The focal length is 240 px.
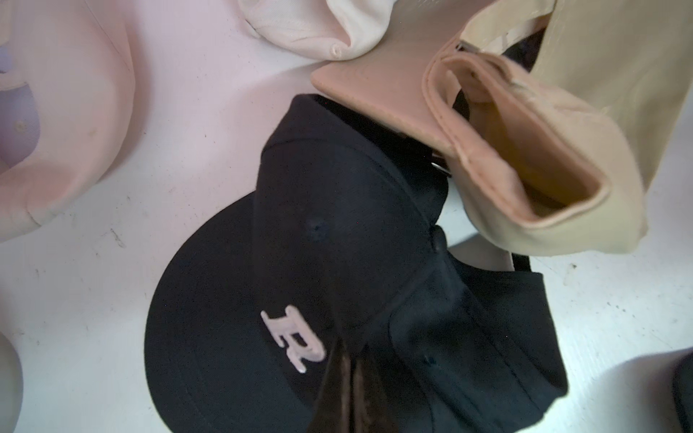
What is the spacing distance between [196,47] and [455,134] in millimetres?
215

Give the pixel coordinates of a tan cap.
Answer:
[525,157]

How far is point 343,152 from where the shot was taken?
9.1 centimetres

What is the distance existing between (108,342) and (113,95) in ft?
0.52

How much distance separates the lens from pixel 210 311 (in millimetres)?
159

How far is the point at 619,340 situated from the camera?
0.17 m

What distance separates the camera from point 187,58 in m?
0.19

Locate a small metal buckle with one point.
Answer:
(440,169)

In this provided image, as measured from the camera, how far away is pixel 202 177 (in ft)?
0.59

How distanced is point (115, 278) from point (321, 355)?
174 millimetres

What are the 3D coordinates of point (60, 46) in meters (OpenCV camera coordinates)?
(-0.176, -0.095, 0.148)

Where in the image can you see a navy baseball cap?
[308,233]

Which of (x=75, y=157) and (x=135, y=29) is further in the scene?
(x=135, y=29)

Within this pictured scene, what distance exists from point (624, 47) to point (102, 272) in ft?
1.15

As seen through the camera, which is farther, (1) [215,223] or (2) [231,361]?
(1) [215,223]

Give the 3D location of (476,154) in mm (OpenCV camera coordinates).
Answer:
(38, -16, 72)

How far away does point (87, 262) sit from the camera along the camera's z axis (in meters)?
0.17

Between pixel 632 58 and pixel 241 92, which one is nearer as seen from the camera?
pixel 632 58

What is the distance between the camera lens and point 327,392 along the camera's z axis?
68 millimetres

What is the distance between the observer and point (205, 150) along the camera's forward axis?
0.18 metres
